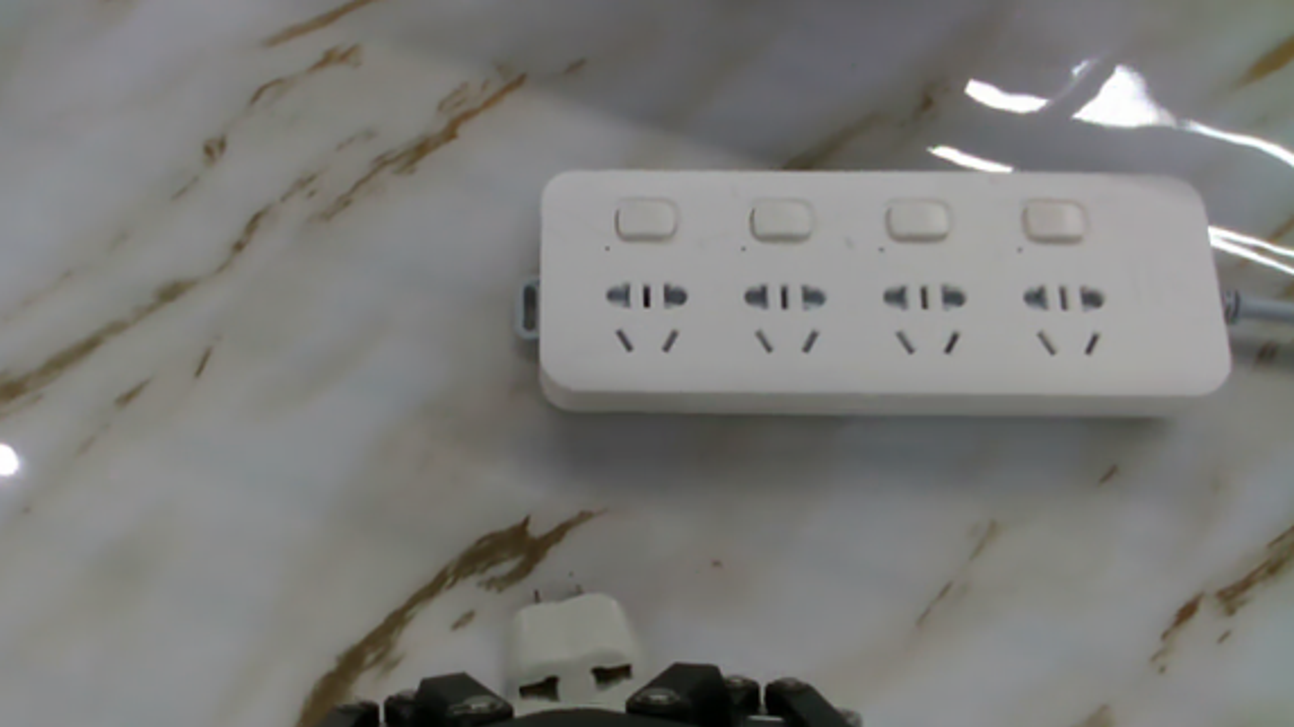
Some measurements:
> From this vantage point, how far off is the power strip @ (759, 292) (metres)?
Looks like 0.309 metres.
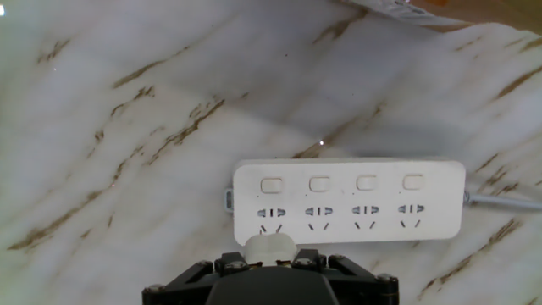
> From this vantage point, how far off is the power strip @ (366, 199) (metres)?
Looks like 0.338 metres.
